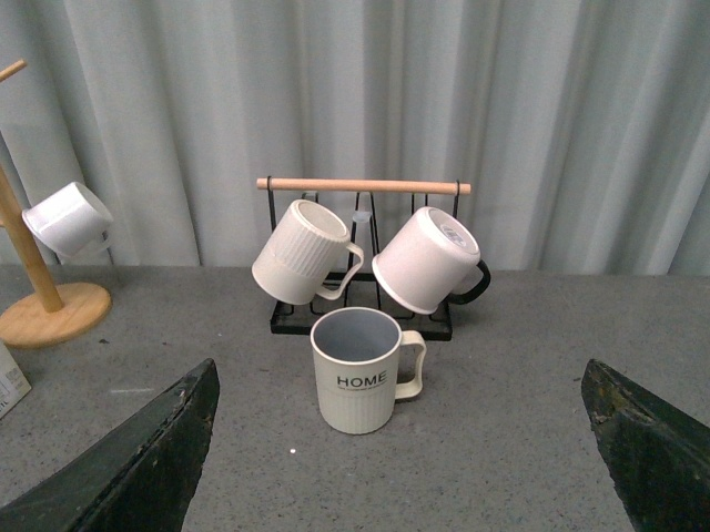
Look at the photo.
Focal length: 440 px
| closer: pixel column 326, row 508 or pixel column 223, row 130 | Pixel column 326, row 508. |
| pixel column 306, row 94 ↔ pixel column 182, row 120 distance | 18 cm. |
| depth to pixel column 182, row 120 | 61 cm. |
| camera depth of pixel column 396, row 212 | 58 cm. |
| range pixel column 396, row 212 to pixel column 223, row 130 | 26 cm. |
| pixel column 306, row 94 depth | 60 cm. |
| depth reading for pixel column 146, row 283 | 66 cm. |
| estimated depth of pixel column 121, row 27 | 52 cm. |
